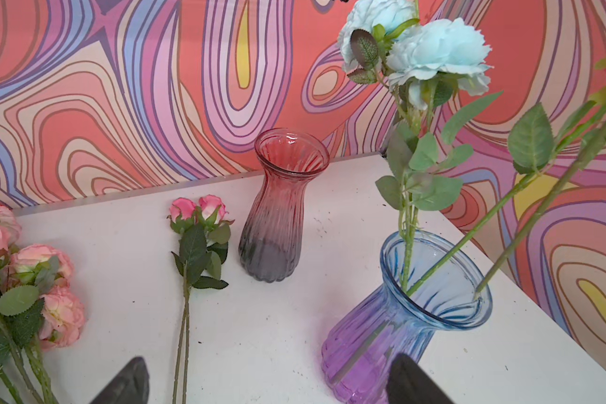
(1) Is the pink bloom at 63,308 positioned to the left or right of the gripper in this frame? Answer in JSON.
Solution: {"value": "left"}
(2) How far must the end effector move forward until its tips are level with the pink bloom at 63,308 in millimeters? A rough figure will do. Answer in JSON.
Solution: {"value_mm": 228}
